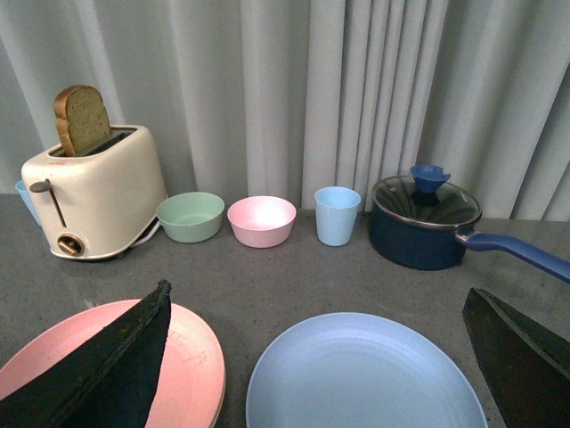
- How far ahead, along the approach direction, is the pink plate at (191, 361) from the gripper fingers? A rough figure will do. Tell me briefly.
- 18 centimetres from the fingertips.
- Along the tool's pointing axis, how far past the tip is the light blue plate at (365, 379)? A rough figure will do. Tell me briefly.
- 17 centimetres.
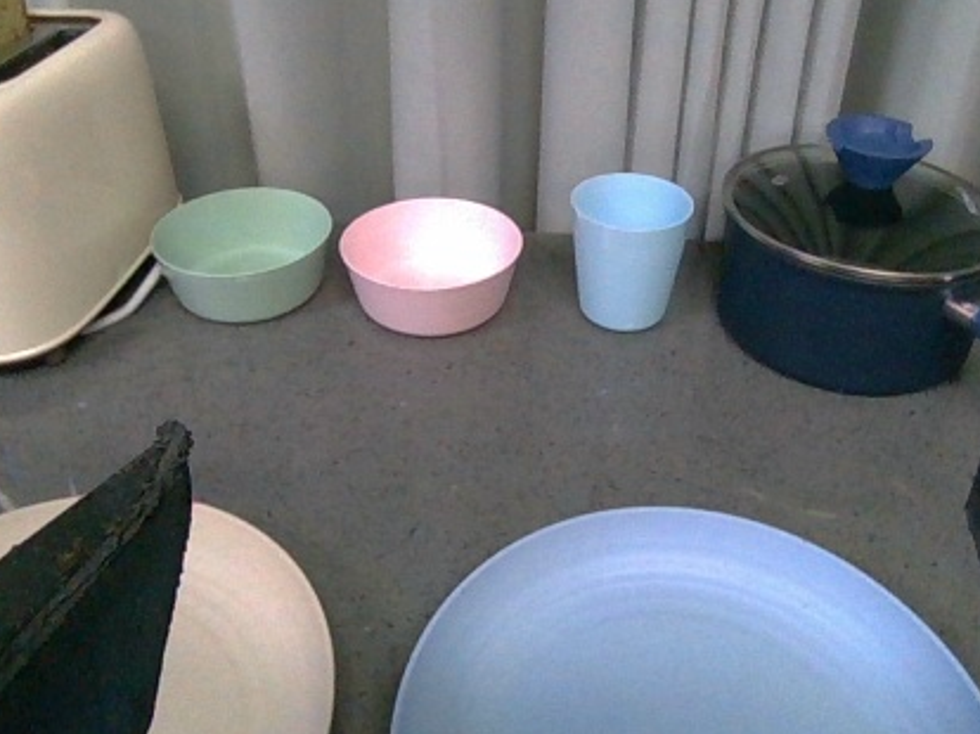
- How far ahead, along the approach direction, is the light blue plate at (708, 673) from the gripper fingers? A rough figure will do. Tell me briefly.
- 17 centimetres from the fingertips.
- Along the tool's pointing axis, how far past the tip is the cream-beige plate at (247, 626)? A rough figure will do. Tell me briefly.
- 18 centimetres.
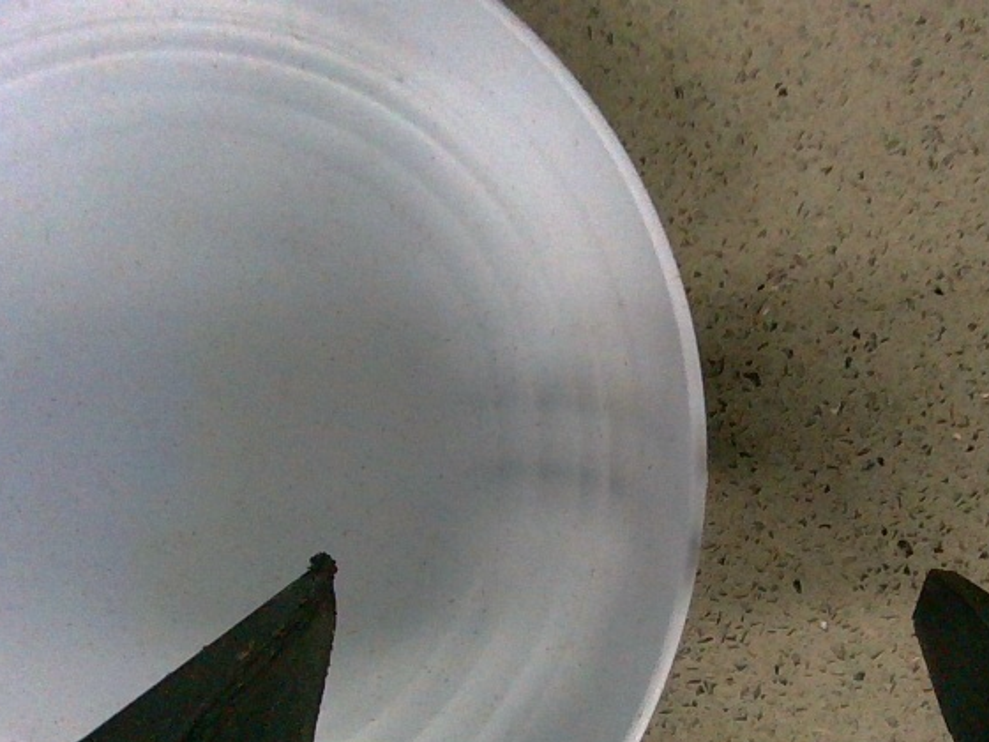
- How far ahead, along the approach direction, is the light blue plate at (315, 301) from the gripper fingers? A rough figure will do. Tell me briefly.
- 7 centimetres from the fingertips.
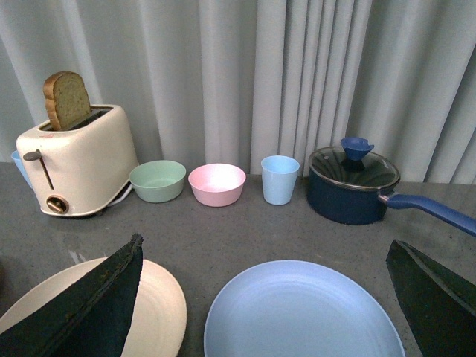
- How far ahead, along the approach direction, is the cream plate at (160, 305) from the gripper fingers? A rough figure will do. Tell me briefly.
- 17 centimetres from the fingertips.
